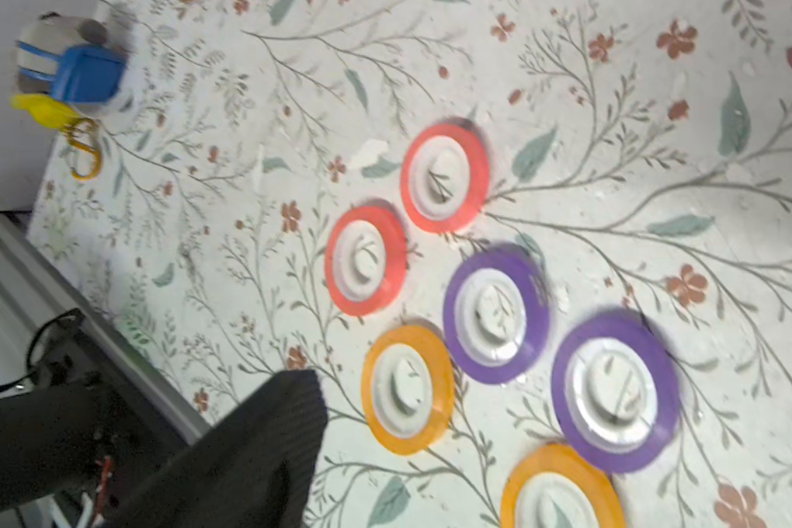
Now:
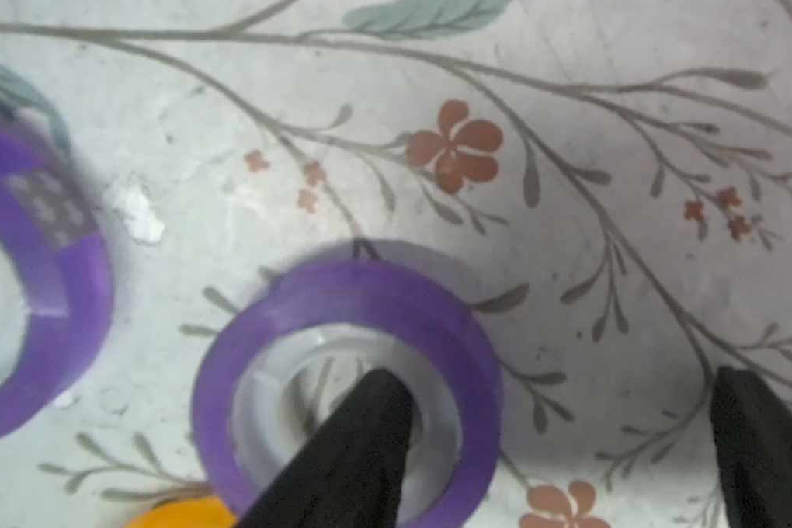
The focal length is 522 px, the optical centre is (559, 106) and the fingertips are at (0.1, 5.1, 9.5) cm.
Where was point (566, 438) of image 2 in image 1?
[740, 453]
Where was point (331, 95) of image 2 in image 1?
[639, 257]
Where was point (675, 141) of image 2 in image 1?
[789, 294]
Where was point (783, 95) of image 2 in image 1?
out of view
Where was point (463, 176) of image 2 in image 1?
[689, 299]
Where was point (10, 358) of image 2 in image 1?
[512, 353]
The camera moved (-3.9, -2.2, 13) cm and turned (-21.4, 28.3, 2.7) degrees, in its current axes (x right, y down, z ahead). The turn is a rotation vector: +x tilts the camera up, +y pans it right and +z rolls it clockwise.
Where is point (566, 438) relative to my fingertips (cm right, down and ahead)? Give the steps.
In image 1: (740, 453)
Lens distortion: small
Corrected for the turn = (740, 453) rotated by (21.4, -28.3, -2.7) degrees = (475, 207)
Shift in y = 207 - 438 = -231 px
Pixels from centre = 207 - 106 = 101 px
Depth = (focal length * move down - pixels from centre * move ahead) / shift = (522 * (-2.2) - 101 * 13) / (-231) = (-1148.4 - 1313) / (-231) = -2461.4 / (-231) = 10.7 cm
Right of the camera: about 0.1 cm
Down from the camera: about 6.4 cm
From the fingertips = (right, down, depth) - fingertips = (0.1, 6.4, 10.7) - (0.1, 5.1, 9.5) = (0.0, 1.3, 1.2) cm
Would the fingertips close on that exact spot? maybe
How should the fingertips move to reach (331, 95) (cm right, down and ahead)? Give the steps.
In image 1: (639, 257)
Lens distortion: small
Corrected for the turn = (639, 257) rotated by (21.4, -28.3, -2.7) degrees = (374, 59)
Shift in x = 374 - 331 = 43 px
Pixels from centre = 374 - 559 = -185 px
Depth = (focal length * move right - pixels from centre * move ahead) / shift = (522 * (-3.9) - (-185) * 13) / 43 = (-2035.8 - (-2405)) / 43 = 369.2 / 43 = 8.6 cm
Right of the camera = (x - centre x) * depth / focal length = (331 - 559) * 8.6 / 522 = -3.8 cm
Down from the camera = (y - centre y) * depth / focal length = (95 - 106) * 8.6 / 522 = -0.2 cm
From the fingertips = (right, down, depth) - fingertips = (-3.8, -0.2, 8.6) - (0.1, 5.1, 9.5) = (-3.9, -5.3, -0.9) cm
Would the fingertips close on that exact spot? no
